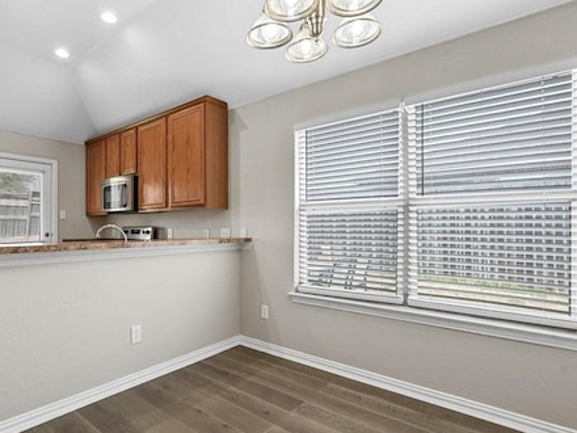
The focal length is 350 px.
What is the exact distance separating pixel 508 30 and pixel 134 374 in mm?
3254

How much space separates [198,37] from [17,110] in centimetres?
268

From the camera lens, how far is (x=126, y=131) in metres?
4.18

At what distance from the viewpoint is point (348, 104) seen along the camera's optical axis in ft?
9.46

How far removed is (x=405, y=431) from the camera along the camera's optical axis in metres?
2.02

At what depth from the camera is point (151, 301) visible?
249 cm

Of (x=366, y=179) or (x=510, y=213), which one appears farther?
(x=366, y=179)

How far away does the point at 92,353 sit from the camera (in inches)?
82.5

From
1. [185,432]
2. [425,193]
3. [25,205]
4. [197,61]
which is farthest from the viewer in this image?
[25,205]

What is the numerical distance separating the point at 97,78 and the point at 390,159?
3327mm

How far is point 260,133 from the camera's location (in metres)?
3.34

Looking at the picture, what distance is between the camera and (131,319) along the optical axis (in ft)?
7.70

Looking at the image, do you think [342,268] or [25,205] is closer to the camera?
[342,268]

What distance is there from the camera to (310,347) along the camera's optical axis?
116 inches

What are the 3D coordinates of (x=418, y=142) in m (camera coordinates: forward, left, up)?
(2.61, -0.87, 0.50)

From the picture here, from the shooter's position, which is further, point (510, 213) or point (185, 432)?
point (510, 213)

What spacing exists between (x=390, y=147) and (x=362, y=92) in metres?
0.48

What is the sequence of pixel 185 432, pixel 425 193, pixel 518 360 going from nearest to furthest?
pixel 185 432 < pixel 518 360 < pixel 425 193

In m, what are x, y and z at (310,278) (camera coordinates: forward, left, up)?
(3.04, -0.17, -0.55)

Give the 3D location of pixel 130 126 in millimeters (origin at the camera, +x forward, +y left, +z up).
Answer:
(4105, 1952, 1099)

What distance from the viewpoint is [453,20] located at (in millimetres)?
2387

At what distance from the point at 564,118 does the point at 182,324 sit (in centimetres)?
280

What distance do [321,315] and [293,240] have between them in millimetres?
677
